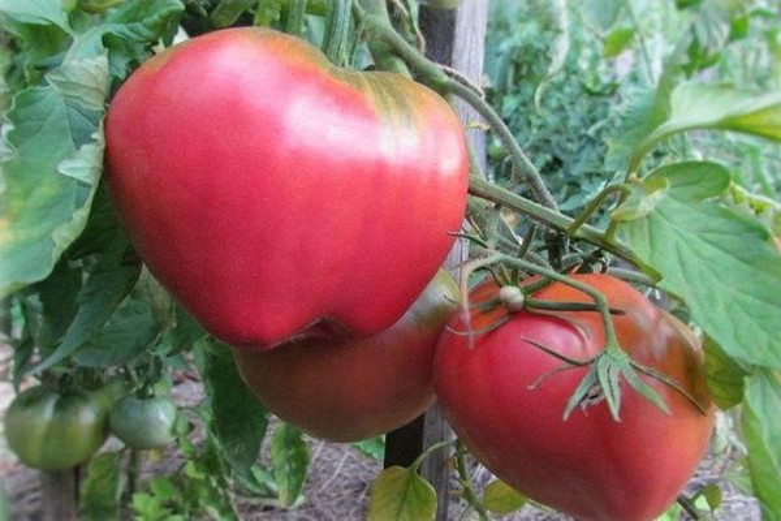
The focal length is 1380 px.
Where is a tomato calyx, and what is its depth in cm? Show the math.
Position in the image: (611, 380)
Edges: (523, 340), (706, 409)
Size in the image = √((706 − 523)² + (409 − 340)²) = 196 px
True size ≈ 5.8 cm
Depth = focal length × true size / size in the image = 1380 × 5.8 / 196 = 40.8 cm
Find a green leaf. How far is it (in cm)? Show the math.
Position in the image: (231, 407)
Edges: (208, 339), (247, 473)
Size in the image = √((247 − 208)² + (473 − 339)²) = 140 px
True size ≈ 5.8 cm
Depth = focal length × true size / size in the image = 1380 × 5.8 / 140 = 57.2 cm
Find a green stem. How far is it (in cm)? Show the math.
Position in the image: (546, 216)
Edges: (469, 181), (637, 261)
Size in the image = √((637 − 469)² + (261 − 181)²) = 186 px
True size ≈ 6.2 cm
Depth = focal length × true size / size in the image = 1380 × 6.2 / 186 = 46.0 cm
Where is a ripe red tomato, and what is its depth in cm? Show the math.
Position in the image: (283, 186)
Edges: (106, 126), (452, 241)
Size in the image = √((452 − 106)² + (241 − 126)²) = 365 px
True size ≈ 10.6 cm
Depth = focal length × true size / size in the image = 1380 × 10.6 / 365 = 40.1 cm
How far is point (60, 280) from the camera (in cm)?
50.9
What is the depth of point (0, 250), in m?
0.39
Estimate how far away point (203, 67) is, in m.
0.40
